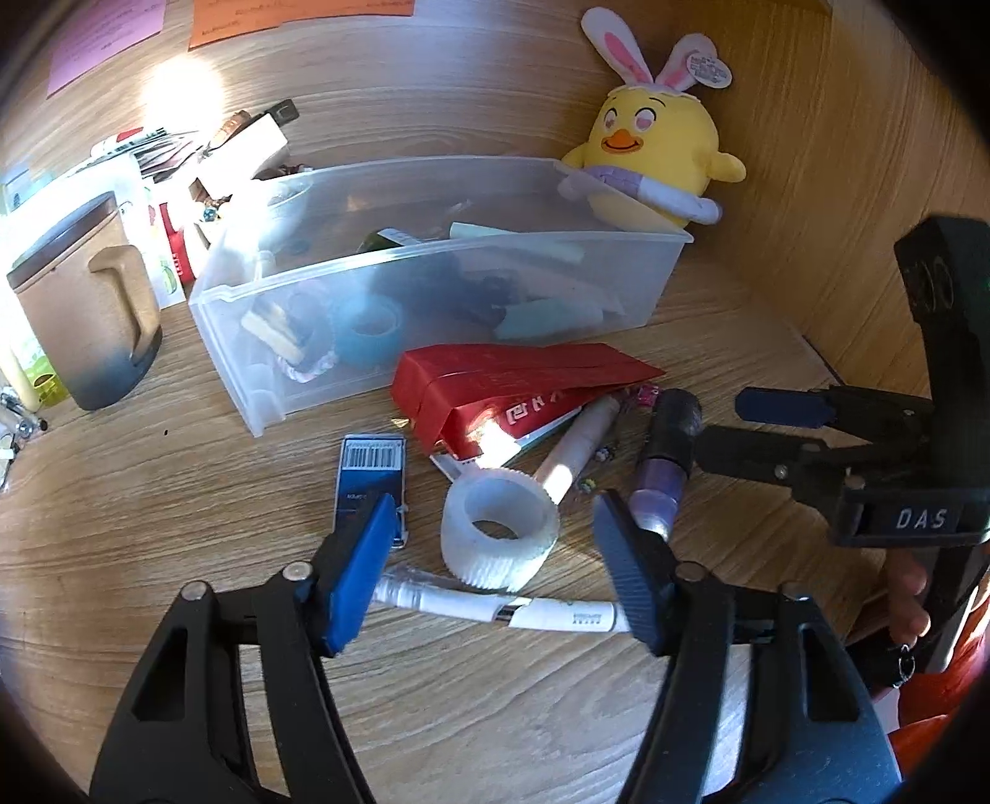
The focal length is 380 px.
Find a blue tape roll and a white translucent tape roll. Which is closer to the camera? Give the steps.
Blue tape roll: pixel (369, 328), depth ≈ 14.9 cm
White translucent tape roll: pixel (507, 498), depth ≈ 12.9 cm
Compare the depths: 12.9 < 14.9
Closer to the camera: white translucent tape roll
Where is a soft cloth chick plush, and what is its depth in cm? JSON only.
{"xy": [651, 143], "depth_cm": 27.1}
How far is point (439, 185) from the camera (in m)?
0.258
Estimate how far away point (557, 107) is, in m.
0.332
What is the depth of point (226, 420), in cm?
15.8
